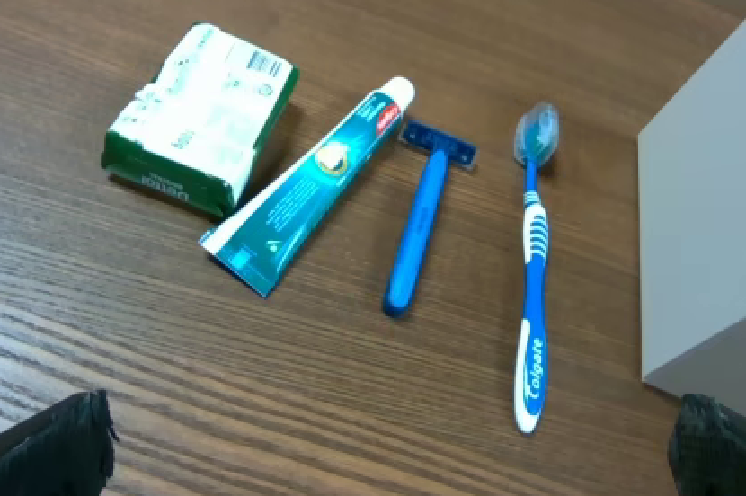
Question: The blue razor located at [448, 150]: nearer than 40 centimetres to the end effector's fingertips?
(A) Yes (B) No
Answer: (A) Yes

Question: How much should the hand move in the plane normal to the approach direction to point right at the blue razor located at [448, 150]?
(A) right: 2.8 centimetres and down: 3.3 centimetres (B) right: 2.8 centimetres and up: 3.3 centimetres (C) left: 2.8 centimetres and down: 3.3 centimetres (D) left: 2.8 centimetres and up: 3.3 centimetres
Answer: (A) right: 2.8 centimetres and down: 3.3 centimetres

